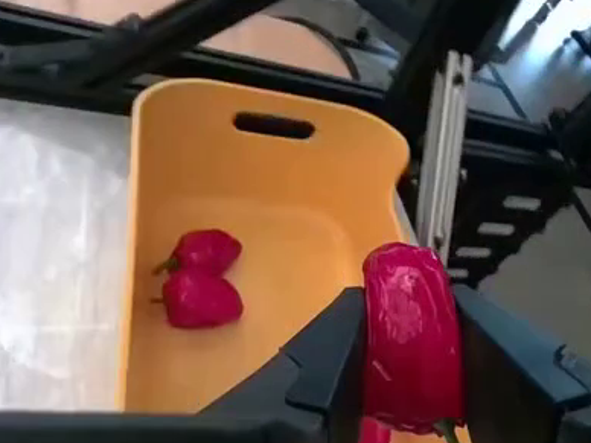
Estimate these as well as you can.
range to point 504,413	7.1 cm
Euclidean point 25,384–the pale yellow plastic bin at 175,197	11.6 cm
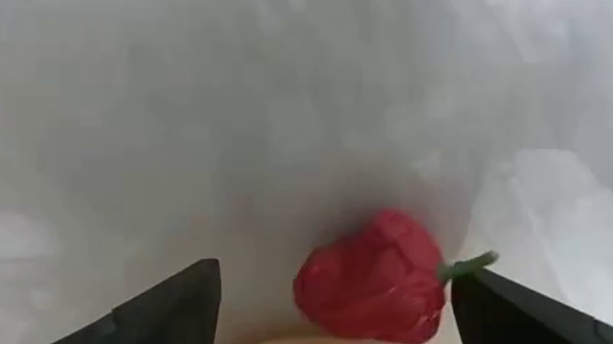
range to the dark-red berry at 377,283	10.0 cm
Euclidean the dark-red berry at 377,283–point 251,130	4.5 cm
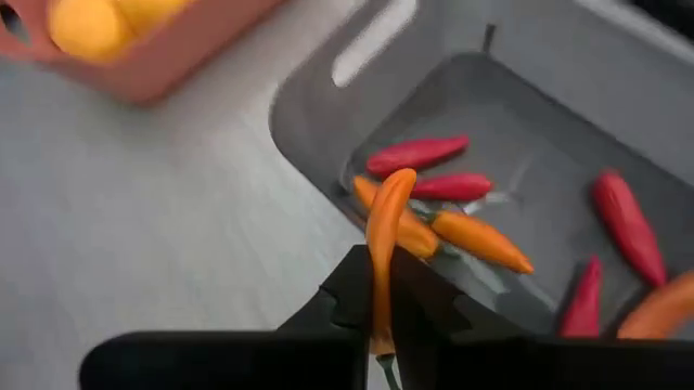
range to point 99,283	23.0 cm
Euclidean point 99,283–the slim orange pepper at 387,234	22.2 cm
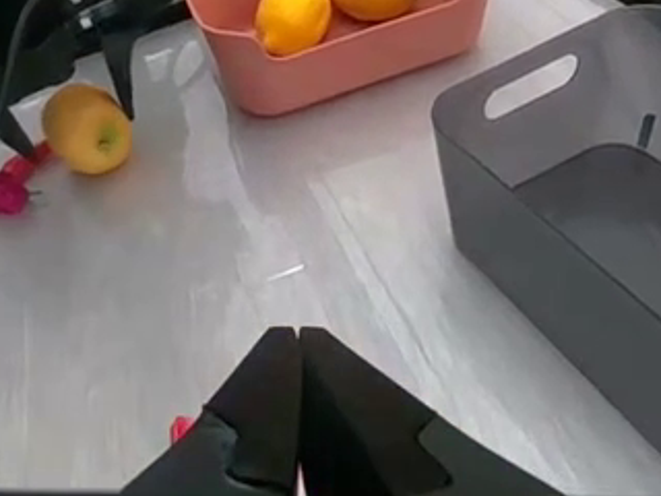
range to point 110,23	36.8 cm
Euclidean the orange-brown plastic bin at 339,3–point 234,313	27.1 cm
